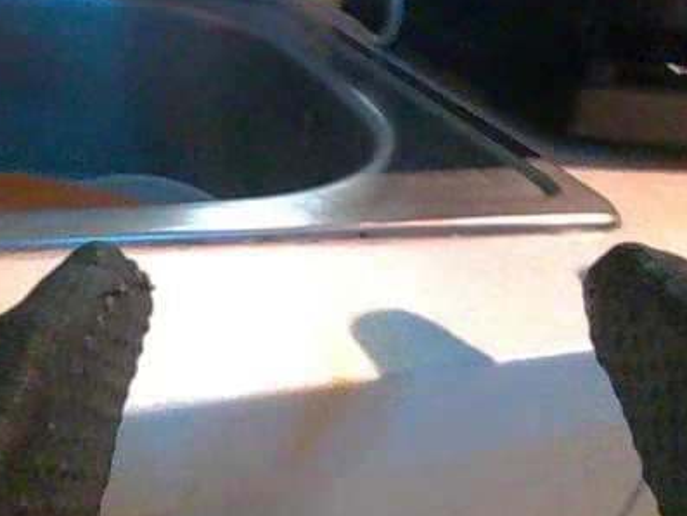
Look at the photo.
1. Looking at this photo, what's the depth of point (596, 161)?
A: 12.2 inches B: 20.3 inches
A
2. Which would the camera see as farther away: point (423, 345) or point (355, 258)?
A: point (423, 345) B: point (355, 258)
B
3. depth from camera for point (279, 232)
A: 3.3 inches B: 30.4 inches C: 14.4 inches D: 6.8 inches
D
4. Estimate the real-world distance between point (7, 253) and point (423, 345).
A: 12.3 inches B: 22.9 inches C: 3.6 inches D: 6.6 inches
C
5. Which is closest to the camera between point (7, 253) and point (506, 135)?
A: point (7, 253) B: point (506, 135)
A
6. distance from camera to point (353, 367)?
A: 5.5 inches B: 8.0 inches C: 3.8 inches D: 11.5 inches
A
